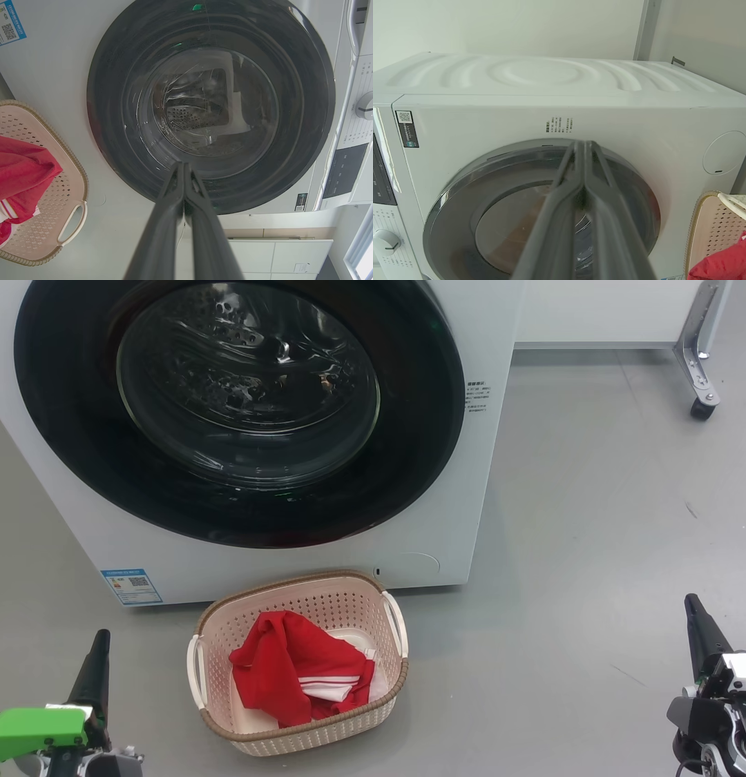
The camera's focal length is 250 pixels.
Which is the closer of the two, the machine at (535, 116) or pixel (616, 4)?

the machine at (535, 116)

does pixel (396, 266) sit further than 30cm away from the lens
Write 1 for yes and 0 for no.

1

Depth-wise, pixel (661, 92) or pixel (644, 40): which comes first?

pixel (661, 92)

